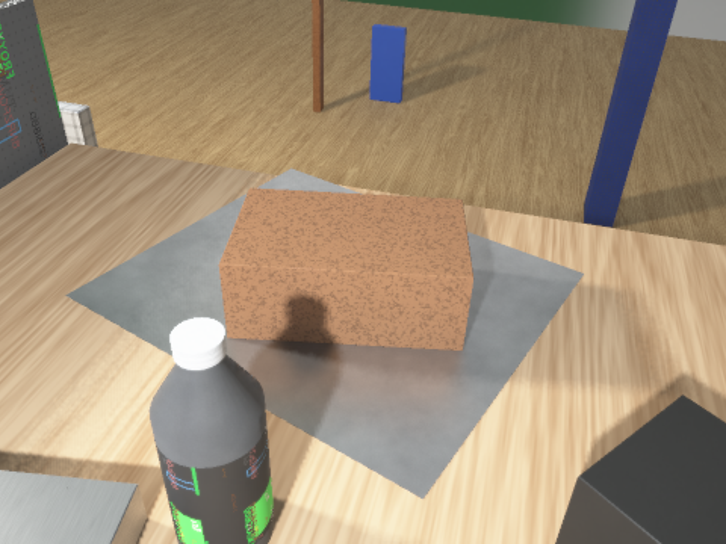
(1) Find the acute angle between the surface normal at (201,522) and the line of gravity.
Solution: ~90°
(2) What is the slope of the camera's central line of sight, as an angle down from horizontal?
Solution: ~35°
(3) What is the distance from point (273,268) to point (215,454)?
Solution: ~0.236 metres
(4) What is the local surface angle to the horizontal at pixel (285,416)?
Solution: ~2°
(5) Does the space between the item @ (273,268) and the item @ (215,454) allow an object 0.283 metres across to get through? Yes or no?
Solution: No
